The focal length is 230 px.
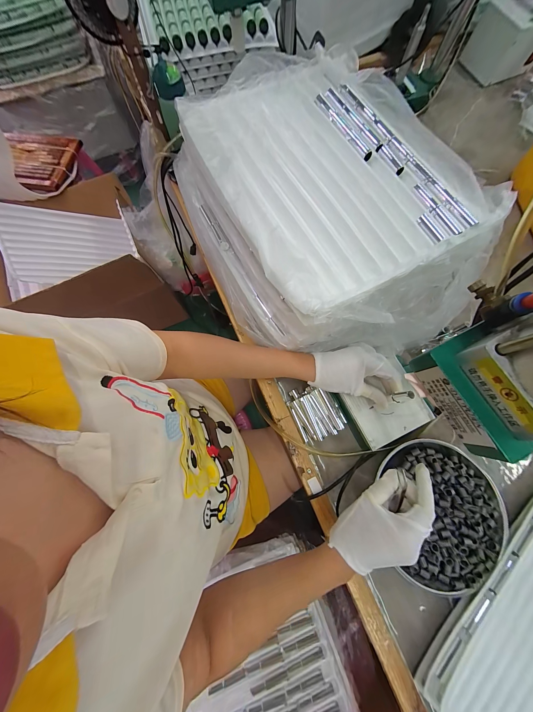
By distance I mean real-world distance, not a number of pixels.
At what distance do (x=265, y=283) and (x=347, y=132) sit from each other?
0.885ft

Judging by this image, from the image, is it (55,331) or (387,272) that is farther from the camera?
(387,272)

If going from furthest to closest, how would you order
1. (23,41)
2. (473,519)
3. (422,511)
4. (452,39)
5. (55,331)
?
(23,41) → (452,39) → (473,519) → (422,511) → (55,331)

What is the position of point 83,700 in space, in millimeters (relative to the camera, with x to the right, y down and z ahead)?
(-114, 214, 143)

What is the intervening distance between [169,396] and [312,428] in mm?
238

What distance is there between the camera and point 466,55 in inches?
25.03

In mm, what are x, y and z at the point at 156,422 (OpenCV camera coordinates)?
(-123, 74, 257)

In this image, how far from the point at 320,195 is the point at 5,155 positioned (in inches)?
40.34

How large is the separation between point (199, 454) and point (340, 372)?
251 millimetres

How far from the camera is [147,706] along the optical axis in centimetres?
17.2

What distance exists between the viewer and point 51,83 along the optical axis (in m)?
1.017

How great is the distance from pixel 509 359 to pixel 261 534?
23.56 inches

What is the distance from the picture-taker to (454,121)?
62.6cm

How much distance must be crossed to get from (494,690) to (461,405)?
17.48 inches

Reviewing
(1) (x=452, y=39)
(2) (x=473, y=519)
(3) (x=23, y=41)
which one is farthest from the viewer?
(3) (x=23, y=41)

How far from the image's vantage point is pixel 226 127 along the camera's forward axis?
36.8 cm

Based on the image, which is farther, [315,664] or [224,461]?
[315,664]

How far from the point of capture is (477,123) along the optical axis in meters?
0.611

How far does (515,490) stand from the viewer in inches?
15.87

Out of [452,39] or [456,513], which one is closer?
[456,513]

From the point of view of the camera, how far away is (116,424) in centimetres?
21.1

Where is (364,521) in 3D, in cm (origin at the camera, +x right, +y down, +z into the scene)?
(11.7, 19.7, 27.4)

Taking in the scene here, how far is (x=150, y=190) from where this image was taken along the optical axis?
69.2 centimetres
